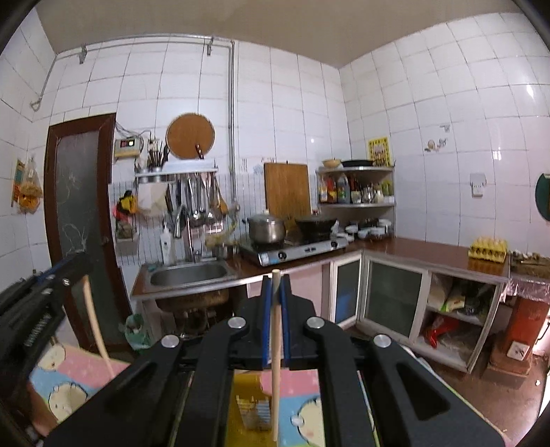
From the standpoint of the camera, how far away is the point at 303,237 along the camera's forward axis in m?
1.572

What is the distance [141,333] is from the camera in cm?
101.9

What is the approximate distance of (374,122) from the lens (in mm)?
1844

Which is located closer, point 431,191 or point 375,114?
point 431,191

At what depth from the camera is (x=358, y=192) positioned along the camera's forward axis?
6.026 ft

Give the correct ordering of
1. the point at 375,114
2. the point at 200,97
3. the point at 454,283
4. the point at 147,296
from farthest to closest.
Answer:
the point at 375,114 → the point at 200,97 → the point at 454,283 → the point at 147,296

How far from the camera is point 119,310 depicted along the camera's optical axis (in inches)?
48.88

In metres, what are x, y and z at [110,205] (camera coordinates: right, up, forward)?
(-1.137, 0.124, 1.180)

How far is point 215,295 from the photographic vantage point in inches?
42.94

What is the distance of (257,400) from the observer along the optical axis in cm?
24.2

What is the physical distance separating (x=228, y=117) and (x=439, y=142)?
1.734m

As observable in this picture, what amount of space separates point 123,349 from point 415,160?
2.951 m

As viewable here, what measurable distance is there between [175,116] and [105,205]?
0.822 metres

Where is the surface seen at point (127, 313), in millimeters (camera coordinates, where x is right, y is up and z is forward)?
(-1126, -687, 1262)

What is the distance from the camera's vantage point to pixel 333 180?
195.8 cm

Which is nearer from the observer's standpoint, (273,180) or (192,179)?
(192,179)

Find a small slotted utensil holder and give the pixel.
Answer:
[253,412]

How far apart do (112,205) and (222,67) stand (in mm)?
1407
